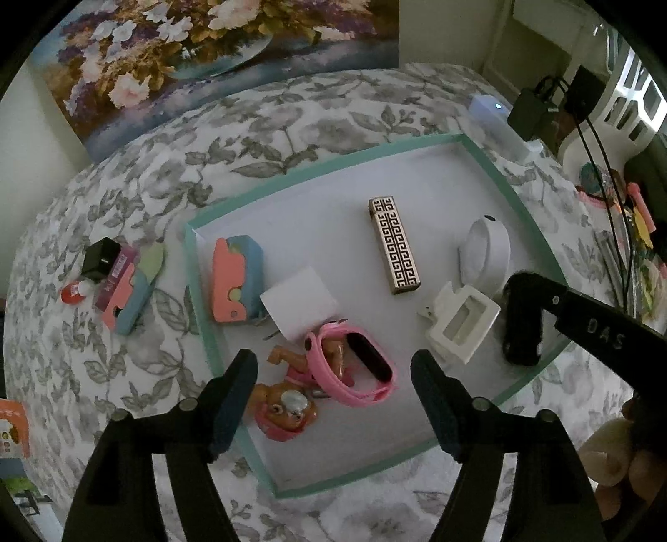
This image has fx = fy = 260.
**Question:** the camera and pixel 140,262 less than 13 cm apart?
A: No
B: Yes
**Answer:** A

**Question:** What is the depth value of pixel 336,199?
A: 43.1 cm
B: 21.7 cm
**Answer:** B

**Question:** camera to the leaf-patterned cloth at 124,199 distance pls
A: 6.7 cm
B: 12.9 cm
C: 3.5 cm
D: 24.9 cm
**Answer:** D

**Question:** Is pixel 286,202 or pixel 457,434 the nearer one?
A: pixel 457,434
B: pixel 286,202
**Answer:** A

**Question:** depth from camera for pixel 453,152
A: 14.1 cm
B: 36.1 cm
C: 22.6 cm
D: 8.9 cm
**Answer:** C

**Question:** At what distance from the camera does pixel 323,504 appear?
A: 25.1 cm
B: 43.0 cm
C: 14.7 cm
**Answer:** C

